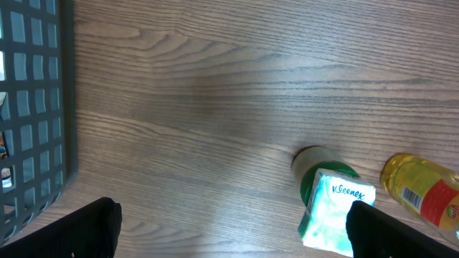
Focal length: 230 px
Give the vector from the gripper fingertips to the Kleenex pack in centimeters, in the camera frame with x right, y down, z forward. [9.8, 4.3, 12.2]
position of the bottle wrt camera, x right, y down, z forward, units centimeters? [20.7, 6.5, 24.8]
